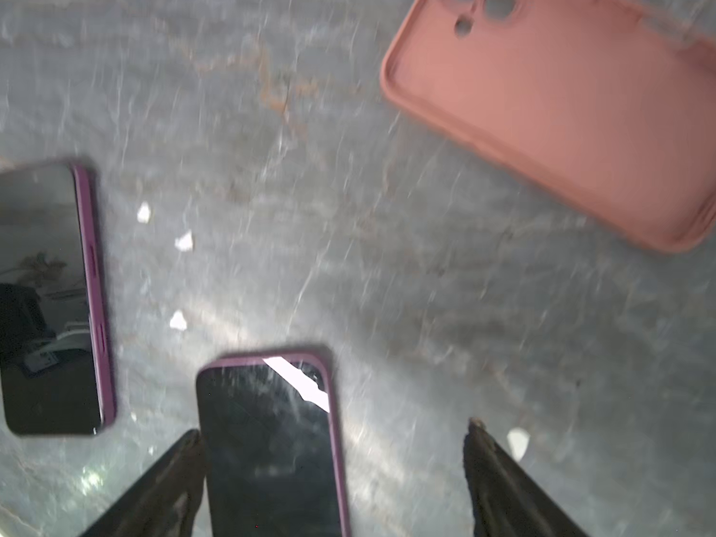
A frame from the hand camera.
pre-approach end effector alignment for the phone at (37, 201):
Left 0.17 m, up 0.03 m
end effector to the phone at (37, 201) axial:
0.12 m
